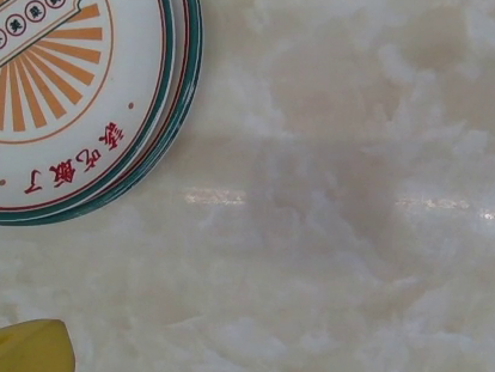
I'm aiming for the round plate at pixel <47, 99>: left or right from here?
Left

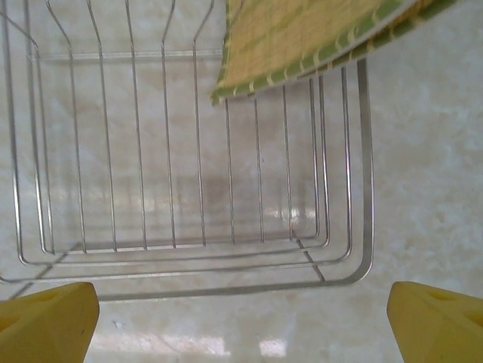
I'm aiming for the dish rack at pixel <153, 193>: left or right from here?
Left

